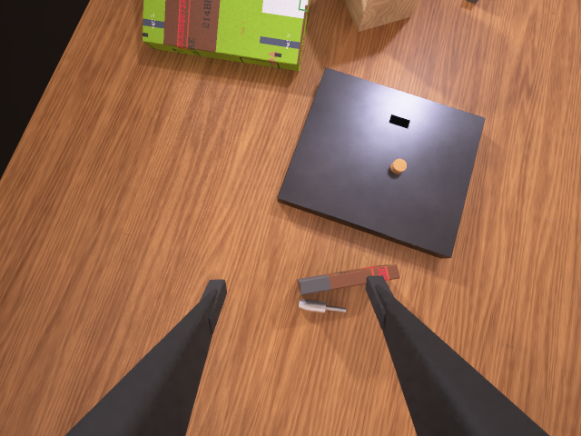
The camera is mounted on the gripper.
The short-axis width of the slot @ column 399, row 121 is 0.3 inches.
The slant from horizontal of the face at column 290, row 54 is 23°.
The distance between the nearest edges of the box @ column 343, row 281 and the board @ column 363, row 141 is 0.9 inches.
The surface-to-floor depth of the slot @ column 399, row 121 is 0.4 inches.
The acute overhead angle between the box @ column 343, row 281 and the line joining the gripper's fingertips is 8°.
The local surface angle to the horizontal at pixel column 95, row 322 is 0°.
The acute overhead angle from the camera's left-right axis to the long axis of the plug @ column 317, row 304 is 8°.
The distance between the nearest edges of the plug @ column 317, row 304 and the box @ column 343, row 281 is 0.3 inches.
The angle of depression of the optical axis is 80°.
